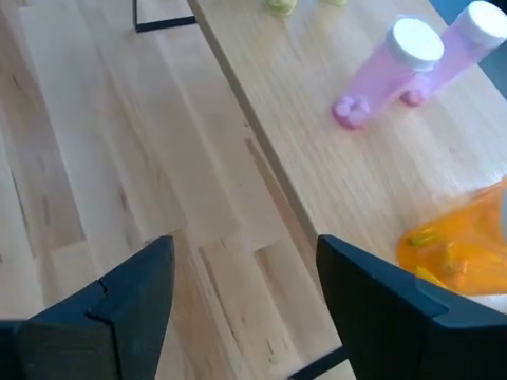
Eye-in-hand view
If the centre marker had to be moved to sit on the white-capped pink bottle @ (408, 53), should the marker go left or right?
Right.
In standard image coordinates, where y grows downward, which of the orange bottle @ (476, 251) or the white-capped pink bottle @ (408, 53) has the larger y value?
The orange bottle.
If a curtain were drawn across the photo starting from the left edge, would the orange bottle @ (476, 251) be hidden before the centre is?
No.
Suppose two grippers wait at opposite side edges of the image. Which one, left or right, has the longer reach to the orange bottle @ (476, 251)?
Left.
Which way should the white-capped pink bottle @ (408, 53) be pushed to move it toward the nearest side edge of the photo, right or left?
Right.
